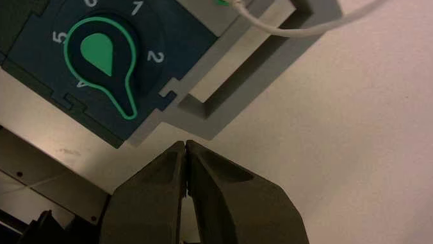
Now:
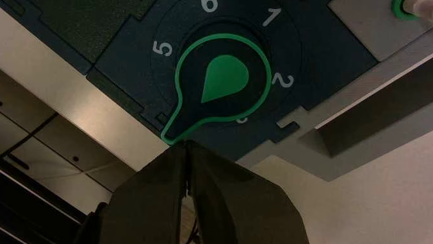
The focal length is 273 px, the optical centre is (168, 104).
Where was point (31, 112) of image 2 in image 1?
out of view
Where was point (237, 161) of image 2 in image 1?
[136, 130]
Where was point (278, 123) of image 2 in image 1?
[160, 93]
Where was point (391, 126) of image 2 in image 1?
[239, 87]
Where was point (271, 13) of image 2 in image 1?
[136, 5]
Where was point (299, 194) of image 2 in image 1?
hidden
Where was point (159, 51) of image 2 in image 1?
[58, 39]
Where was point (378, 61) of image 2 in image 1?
[217, 37]
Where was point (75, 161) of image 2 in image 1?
[19, 176]
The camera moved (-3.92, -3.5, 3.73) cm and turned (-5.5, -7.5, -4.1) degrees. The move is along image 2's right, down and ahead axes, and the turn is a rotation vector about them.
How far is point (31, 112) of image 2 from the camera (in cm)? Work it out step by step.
Match in image 1: out of view, so can't triangulate
Depth ≈ 43.8 cm
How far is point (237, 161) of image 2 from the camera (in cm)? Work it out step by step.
Match in image 1: (136, 130)
Lens distortion: small
Without the rotation = (136, 130) rotated by (5.5, 7.5, 4.1) degrees = (171, 103)
Disparity in x = 171 - 237 = -66 px
Pixels from centre = 171 - 168 = 3 px
Depth = (focal length × move right - pixels from centre × move ahead) / disparity = (273 × (-3.92) - 3 × 3.73) / (-66) = (-1070.16 - 11.19) / (-66) = -1081.35 / (-66) = 16.4 cm
